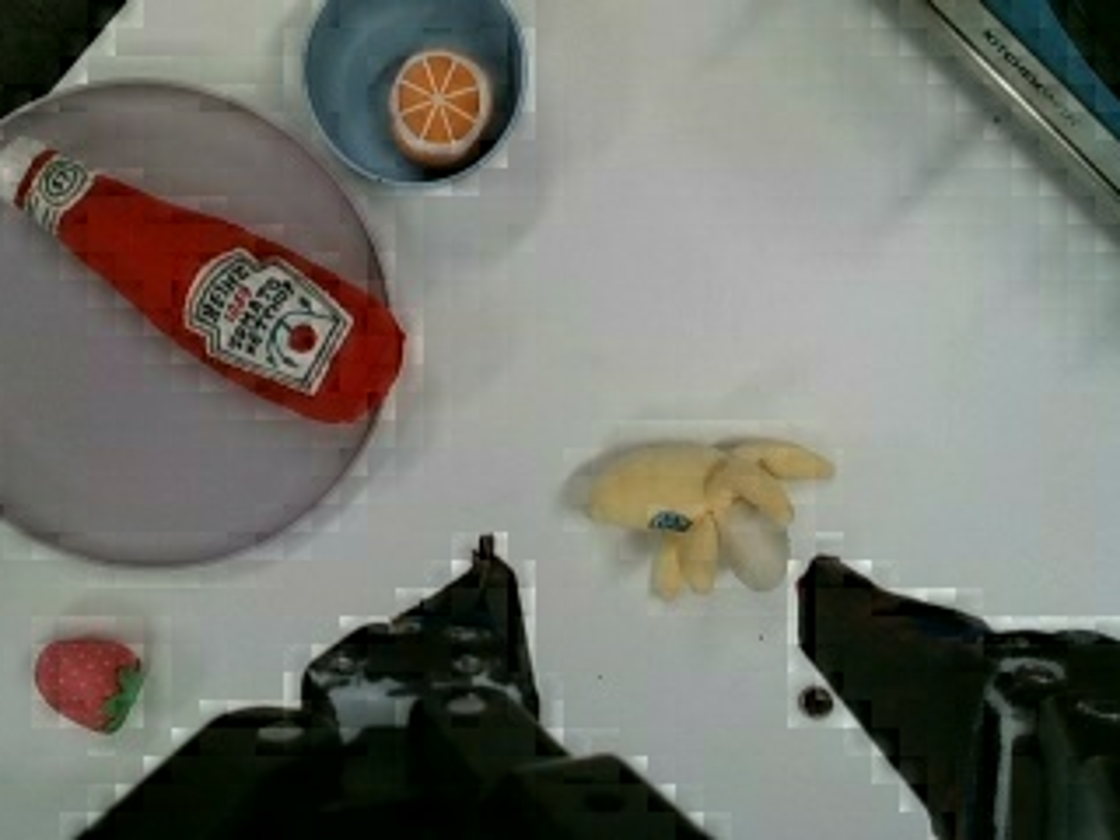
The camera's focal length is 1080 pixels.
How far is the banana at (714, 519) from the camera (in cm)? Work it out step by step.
Physical size ≈ 10.2 cm
Edge pixels: (596, 519), (792, 519)
Apparent size = 792 - 596 = 196 px
Depth = focal length * physical size / apparent size = 1080 * 10.2 / 196 = 56.2 cm
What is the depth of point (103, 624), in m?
0.579
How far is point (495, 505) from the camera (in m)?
0.580
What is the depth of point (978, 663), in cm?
12.8
